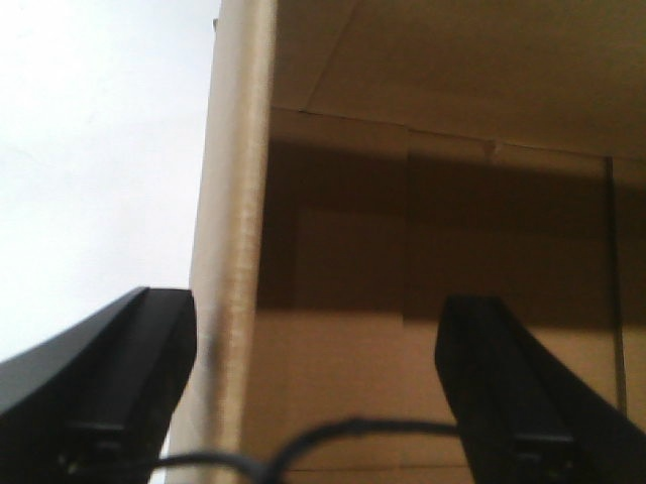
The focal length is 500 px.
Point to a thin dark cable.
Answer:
(339,428)

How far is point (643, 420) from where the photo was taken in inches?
15.13

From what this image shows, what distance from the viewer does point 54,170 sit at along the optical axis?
1.219ft

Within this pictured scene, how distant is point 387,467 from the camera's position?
338 mm

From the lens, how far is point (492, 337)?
3.93 inches

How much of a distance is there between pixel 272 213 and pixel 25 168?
0.18 metres

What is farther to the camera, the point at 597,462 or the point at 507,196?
the point at 507,196

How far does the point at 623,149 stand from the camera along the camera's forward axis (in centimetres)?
42.5

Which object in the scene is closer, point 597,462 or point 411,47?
point 597,462

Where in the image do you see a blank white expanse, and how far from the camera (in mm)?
(100, 151), 382 mm

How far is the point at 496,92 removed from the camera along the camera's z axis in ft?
1.10

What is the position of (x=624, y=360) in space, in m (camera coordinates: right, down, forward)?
(0.249, 0.112, 0.400)

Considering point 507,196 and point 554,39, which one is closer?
point 554,39

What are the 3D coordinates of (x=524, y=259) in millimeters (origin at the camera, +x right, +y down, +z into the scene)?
(172, 32, 404)

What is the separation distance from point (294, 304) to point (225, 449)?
0.26 meters

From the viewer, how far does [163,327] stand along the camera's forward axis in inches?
3.83

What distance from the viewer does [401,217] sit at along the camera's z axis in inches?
15.09

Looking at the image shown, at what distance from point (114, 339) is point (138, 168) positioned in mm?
307

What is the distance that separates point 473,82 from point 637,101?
117 millimetres
